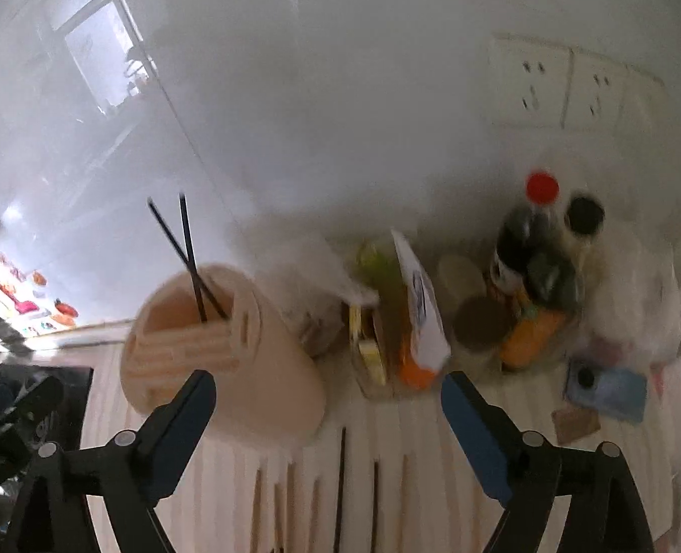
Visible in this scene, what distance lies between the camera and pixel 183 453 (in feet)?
0.239

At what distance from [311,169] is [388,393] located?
24.8 cm

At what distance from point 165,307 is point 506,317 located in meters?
0.313

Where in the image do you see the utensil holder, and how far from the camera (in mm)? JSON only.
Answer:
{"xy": [230, 350], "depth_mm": 188}

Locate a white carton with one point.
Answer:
[423, 310]

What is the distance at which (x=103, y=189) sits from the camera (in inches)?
10.50

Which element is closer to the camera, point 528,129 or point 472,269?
point 528,129

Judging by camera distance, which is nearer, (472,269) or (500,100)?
(500,100)

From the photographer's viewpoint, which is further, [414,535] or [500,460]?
[414,535]

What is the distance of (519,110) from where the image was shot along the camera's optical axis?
0.744 ft

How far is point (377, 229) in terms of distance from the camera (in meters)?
0.341

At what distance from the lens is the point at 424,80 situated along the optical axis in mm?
218

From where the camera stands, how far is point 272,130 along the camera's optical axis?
25.0cm

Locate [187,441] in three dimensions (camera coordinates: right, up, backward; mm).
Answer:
(-47, -50, -77)

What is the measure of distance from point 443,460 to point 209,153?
38.4 cm

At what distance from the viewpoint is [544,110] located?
22.2cm

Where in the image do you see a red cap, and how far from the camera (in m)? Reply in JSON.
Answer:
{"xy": [543, 188], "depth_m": 0.231}

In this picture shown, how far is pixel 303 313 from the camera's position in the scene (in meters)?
0.390

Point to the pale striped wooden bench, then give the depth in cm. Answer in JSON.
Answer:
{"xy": [431, 430], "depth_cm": 29.0}

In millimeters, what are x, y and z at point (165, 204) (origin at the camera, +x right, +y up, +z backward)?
(-191, 80, -296)

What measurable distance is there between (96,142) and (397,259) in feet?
1.091
